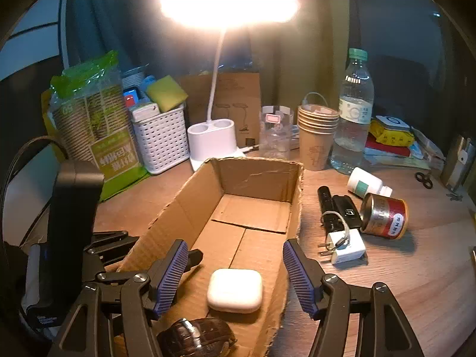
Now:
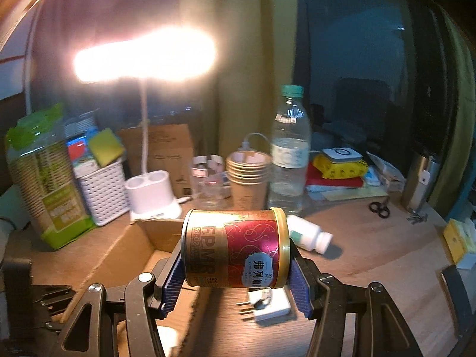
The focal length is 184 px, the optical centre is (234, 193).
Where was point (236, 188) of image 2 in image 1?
[306, 137]
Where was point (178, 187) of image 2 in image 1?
[240, 137]
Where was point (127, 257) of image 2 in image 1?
[200, 197]
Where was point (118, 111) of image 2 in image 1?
[172, 66]
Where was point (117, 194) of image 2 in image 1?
[177, 141]
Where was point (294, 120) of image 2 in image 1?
[358, 81]
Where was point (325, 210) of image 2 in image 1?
[379, 171]
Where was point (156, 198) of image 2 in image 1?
[220, 145]
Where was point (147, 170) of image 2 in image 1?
[212, 117]
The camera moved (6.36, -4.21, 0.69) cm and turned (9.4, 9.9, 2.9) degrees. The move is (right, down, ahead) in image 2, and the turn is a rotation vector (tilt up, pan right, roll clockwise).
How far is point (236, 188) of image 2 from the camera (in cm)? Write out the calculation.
Same point in image 1: (306, 137)
Lens distortion: too large to triangulate
Depth by eye ~ 30.5 cm
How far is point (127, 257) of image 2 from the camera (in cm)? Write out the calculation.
Same point in image 1: (200, 197)
Lens distortion: too large to triangulate
Depth by eye ~ 20.7 cm
